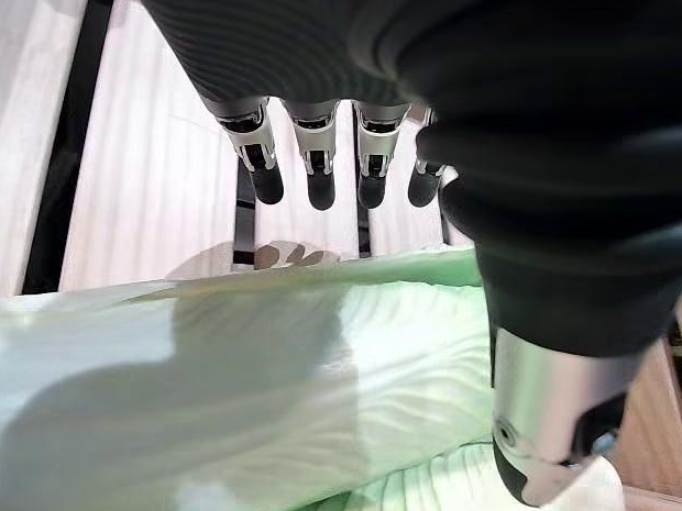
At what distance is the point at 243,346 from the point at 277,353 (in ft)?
0.037

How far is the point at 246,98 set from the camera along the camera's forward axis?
10.2 cm

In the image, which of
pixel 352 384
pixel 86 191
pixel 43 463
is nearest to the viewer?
pixel 43 463

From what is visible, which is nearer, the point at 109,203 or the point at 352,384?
the point at 352,384

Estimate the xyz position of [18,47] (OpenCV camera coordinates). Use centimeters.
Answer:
(-14.1, -9.1, 15.8)

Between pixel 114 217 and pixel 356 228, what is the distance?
0.415 ft

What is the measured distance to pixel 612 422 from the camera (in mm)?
64

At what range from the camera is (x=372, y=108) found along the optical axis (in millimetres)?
126

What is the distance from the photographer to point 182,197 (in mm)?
176

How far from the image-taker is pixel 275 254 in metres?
0.191

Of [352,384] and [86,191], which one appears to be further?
[86,191]

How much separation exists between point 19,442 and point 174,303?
49 millimetres

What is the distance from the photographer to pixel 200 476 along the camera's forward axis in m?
0.093

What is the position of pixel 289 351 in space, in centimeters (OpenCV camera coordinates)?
(-1.7, 3.3, 11.5)

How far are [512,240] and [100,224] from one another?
167 millimetres

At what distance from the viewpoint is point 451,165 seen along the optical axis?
0.062 m

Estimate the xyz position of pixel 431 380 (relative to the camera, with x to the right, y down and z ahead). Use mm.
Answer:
(32, 45, 120)

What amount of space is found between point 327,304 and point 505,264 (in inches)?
2.90

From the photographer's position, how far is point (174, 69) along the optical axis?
0.193 metres

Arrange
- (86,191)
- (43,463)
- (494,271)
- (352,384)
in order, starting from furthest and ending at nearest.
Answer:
(86,191) > (352,384) > (43,463) > (494,271)

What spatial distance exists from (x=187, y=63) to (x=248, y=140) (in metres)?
0.052

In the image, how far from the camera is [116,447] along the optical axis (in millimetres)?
89
